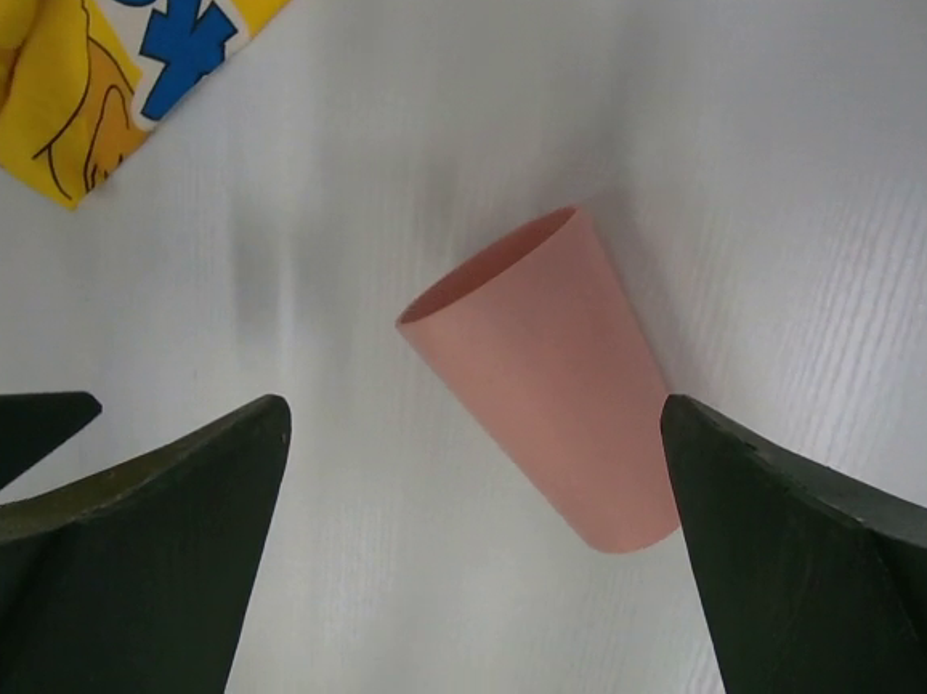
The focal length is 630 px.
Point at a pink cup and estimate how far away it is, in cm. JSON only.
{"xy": [530, 332], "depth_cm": 21.7}
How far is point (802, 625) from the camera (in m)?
0.085
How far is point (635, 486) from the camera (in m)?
0.241
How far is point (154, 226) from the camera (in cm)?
35.0
